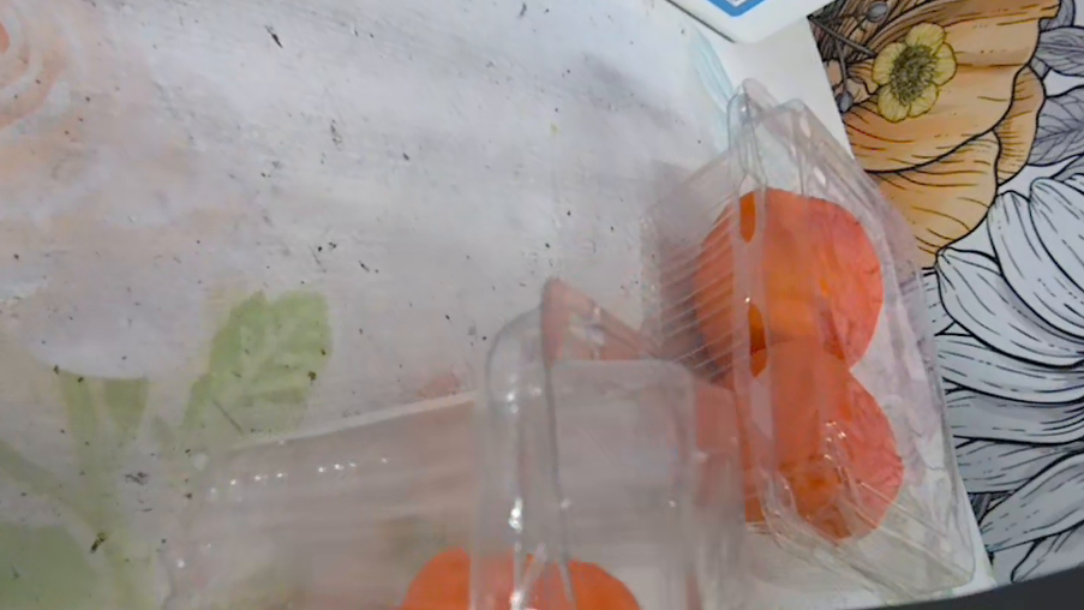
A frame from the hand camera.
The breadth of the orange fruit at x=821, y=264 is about 0.074 metres.
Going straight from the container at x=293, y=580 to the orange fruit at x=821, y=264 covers 0.225 metres.
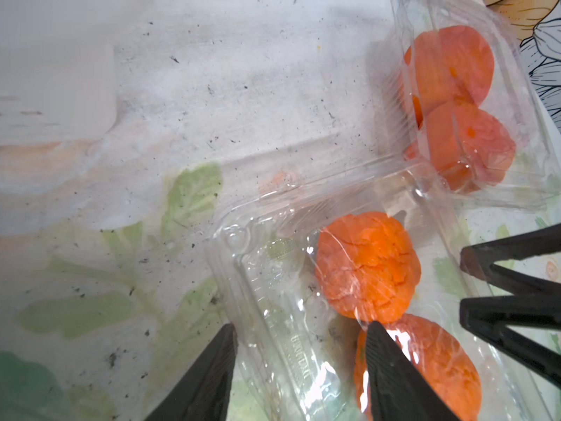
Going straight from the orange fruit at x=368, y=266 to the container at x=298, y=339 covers 0.063 metres.
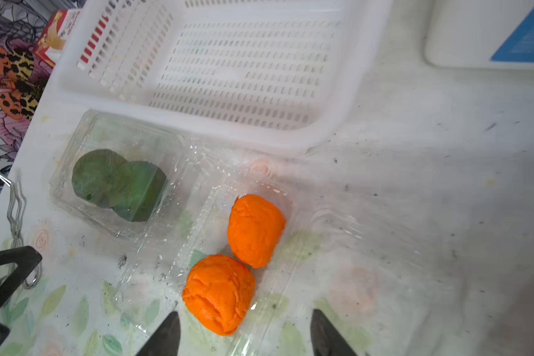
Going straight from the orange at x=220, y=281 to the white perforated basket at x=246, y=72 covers 0.261 metres.
